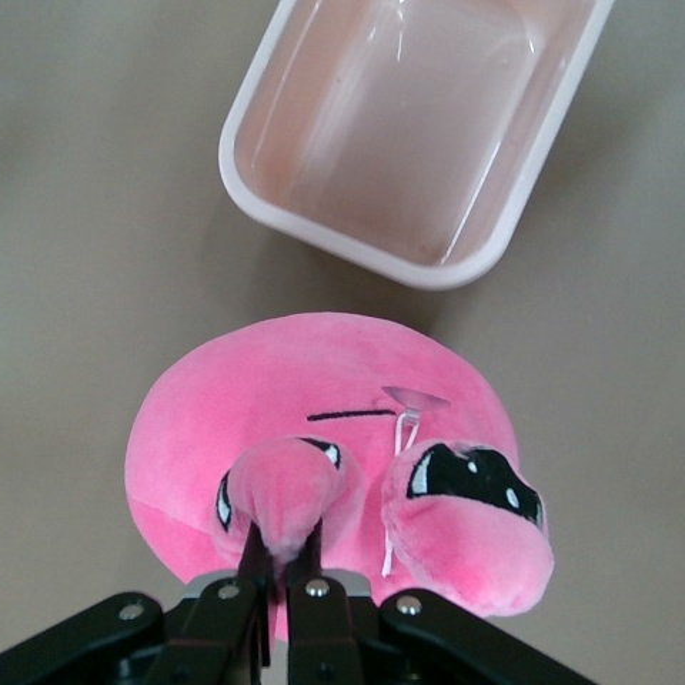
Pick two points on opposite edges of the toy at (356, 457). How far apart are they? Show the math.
Actual span ~ 15.2 cm
Edges: (132, 432), (522, 477)
Apparent span = sqrt((522 - 132)**2 + (477 - 432)**2) = 393 px
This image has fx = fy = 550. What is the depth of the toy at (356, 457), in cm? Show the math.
Distance = focal length * actual span / apparent span = 550 * 15.2 / 393 = 21.3 cm
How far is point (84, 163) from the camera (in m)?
0.59
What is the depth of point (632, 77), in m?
0.54
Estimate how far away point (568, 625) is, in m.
0.51
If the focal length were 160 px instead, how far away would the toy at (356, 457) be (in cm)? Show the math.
Distance = focal length * actual span / apparent span = 160 * 15.2 / 393 = 6.2 cm
